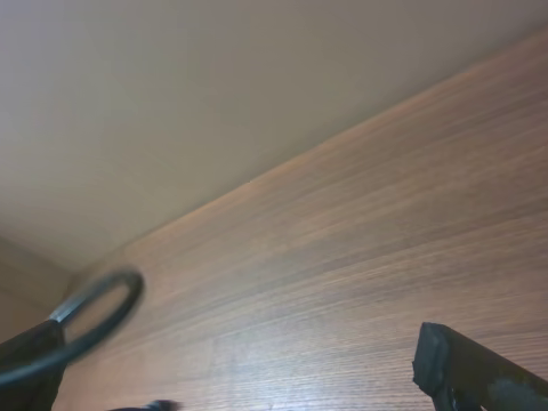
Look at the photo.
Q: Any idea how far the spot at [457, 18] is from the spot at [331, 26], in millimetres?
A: 148 millimetres
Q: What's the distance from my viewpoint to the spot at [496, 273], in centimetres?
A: 33.3 centimetres
